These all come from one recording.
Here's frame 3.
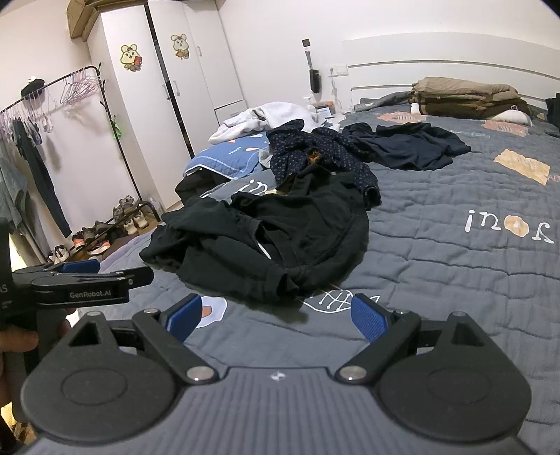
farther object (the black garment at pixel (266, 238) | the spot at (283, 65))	The spot at (283, 65).
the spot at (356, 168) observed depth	58.2 cm.
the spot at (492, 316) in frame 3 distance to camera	22.7 cm.
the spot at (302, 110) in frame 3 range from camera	117.9 cm.
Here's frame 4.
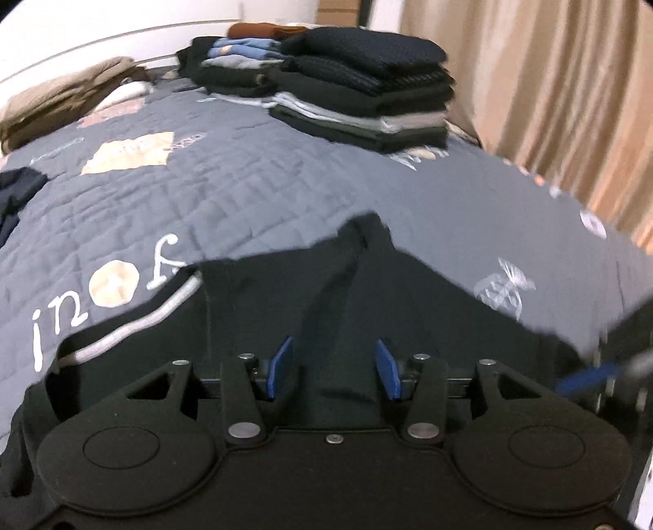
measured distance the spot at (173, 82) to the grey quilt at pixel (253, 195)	109.9 cm.
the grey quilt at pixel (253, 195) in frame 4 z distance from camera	37.4 cm.
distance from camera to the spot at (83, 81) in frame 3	131.7 cm.
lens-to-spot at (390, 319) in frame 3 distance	9.9 cm.
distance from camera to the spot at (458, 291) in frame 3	27.7 cm.
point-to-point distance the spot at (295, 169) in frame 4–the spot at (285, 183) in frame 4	4.8 cm.
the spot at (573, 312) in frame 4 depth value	27.7 cm.
